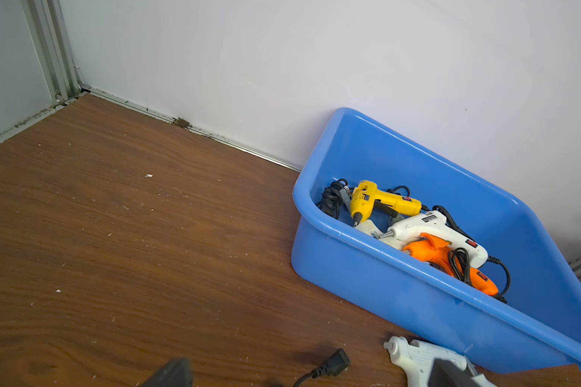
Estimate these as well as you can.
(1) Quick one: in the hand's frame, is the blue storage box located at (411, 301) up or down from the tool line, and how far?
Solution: It's 0.119m down.
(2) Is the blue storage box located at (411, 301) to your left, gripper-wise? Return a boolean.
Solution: false
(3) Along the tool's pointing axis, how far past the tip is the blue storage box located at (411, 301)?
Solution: 0.154m more.
